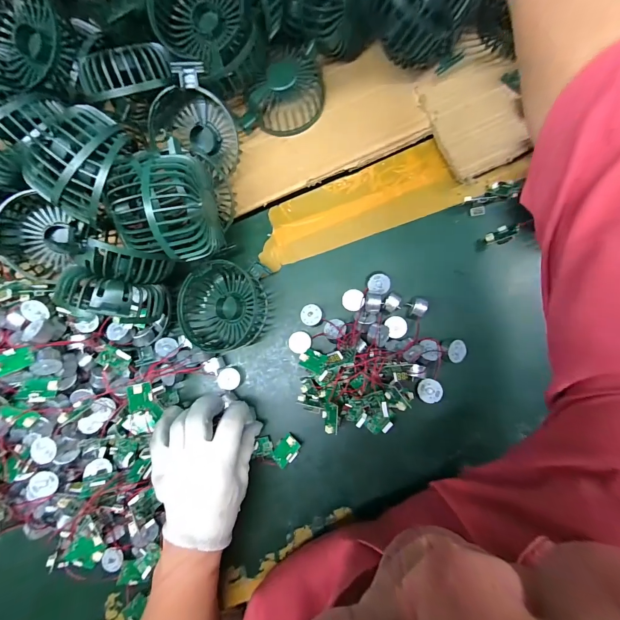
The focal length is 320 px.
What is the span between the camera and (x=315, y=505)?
333 millimetres

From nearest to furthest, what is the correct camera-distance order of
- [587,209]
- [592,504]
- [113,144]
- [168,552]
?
[592,504], [587,209], [113,144], [168,552]

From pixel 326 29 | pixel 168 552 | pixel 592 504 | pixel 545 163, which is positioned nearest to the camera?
pixel 592 504

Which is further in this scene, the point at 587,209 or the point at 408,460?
the point at 408,460

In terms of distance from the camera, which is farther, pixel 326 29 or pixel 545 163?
pixel 326 29

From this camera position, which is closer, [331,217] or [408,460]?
[408,460]

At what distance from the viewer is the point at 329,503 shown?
0.331 meters

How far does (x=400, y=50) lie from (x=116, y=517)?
0.567 meters

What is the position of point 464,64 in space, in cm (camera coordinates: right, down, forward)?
(17.0, -27.0, 35.2)

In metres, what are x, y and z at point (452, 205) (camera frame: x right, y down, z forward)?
(0.155, -0.114, 0.351)

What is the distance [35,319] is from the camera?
0.306 metres

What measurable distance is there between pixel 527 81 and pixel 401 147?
134 millimetres

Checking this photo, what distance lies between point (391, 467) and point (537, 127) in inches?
12.50

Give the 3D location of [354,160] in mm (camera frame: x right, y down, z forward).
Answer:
(48, -162, 347)

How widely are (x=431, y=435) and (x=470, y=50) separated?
1.349ft

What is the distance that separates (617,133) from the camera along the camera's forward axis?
18.2 centimetres

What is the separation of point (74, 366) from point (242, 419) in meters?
0.178

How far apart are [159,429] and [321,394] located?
158mm

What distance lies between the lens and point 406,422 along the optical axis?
0.328 meters

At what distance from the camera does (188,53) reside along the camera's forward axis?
0.316 meters

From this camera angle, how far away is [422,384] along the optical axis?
0.330m

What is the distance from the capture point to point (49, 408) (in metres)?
0.309

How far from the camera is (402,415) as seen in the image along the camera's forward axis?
331 mm
